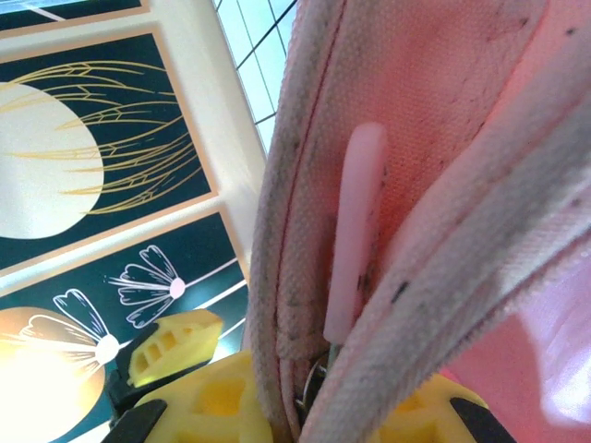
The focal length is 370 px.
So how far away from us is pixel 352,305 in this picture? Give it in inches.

roughly 2.4 in

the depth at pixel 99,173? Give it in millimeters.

roughly 651 mm

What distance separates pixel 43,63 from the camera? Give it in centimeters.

roughly 60.0 cm

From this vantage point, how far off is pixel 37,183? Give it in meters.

roughly 0.620 m

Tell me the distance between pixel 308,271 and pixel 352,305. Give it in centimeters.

roughly 0.9 cm

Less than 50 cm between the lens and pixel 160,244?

no

